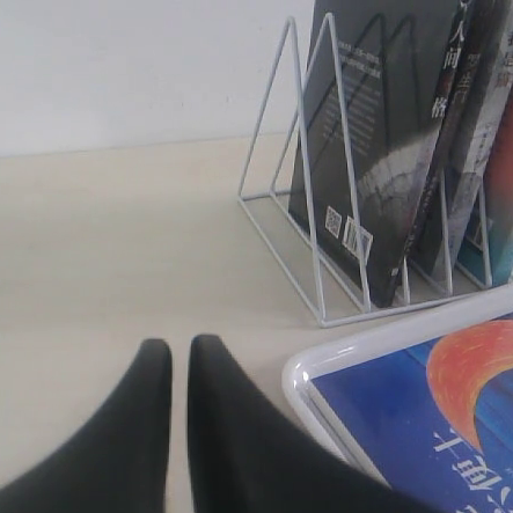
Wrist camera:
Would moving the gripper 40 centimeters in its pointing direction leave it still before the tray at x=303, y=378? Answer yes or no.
no

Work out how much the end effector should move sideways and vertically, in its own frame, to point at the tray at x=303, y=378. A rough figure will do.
8 centimeters to the right, then 13 centimeters down

